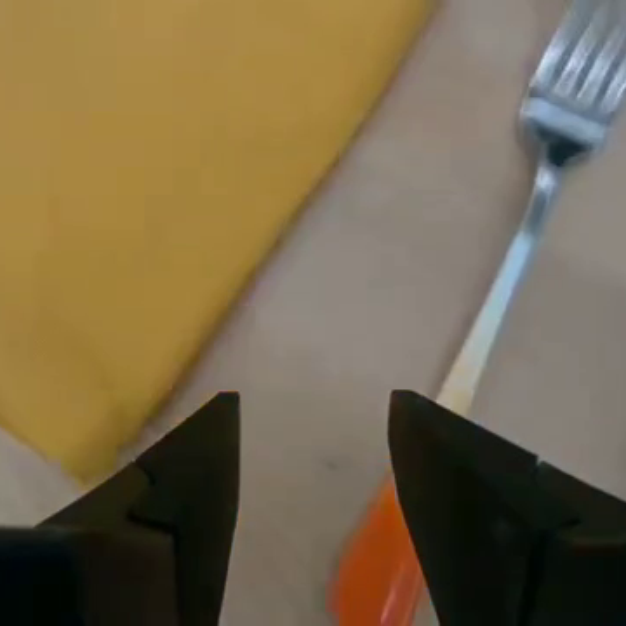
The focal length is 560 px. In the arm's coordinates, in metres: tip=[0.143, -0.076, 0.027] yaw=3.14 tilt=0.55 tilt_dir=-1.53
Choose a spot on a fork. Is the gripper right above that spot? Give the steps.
Fork: pixel (517, 261)
Where the gripper would land: (301, 415)
Offset right in the image: about 0.061 m
Offset up in the image: about 0.042 m
Image right, in the arm's axes = (cos(yaw), sin(yaw)) = (cos(3.14), sin(3.14)) = (-1.000, 0.002)
Image up, in the arm's axes = (-sin(yaw), cos(yaw)) = (-0.002, -1.000)
Move = offset right * image right + offset up * image up = 0.061 * (-1.000, 0.002) + 0.042 * (-0.002, -1.000) = (-0.061, -0.042) m
New position = tip + move = (0.143, -0.076) + (-0.061, -0.042) = (0.082, -0.118) m
Length of the move = sqrt((-0.061)^2 + (-0.042)^2) = 0.074 m
Lined up (within 0.02 m)? 0.074 >= 0.02, so no
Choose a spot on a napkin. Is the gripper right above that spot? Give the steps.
Napkin: pixel (101, 193)
Where the gripper would land: (301, 415)
Offset right in the image: about -0.054 m
Offset up in the image: about 0.060 m
Image right, in the arm's axes = (cos(yaw), sin(yaw)) = (cos(3.14), sin(3.14)) = (-1.000, 0.002)
Image up, in the arm's axes = (-sin(yaw), cos(yaw)) = (-0.002, -1.000)
Move = offset right * image right + offset up * image up = -0.054 * (-1.000, 0.002) + 0.060 * (-0.002, -1.000) = (0.054, -0.060) m
New position = tip + move = (0.143, -0.076) + (0.054, -0.060) = (0.197, -0.136) m
Length of the move = sqrt(0.054^2 + (-0.060)^2) = 0.081 m
Lined up (within 0.02 m)? 0.081 >= 0.02, so no
